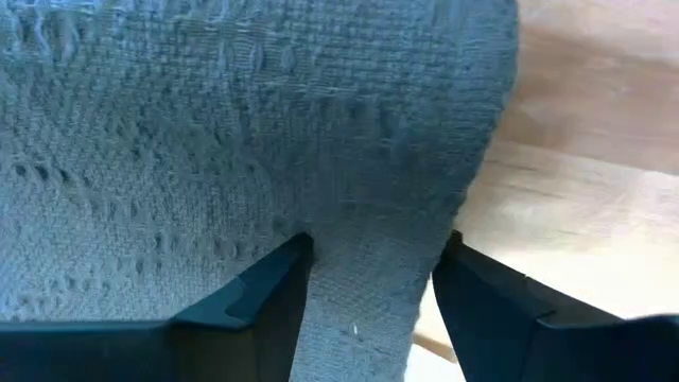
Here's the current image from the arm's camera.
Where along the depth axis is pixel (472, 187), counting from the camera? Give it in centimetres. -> roughly 8.9 centimetres
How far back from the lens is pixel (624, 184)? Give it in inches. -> roughly 3.4 inches
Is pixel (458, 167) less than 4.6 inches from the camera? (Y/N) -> Y
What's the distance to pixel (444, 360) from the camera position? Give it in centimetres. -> roughly 11.5 centimetres
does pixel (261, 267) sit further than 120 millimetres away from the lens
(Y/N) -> N
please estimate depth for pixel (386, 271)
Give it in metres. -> roughly 0.100 metres
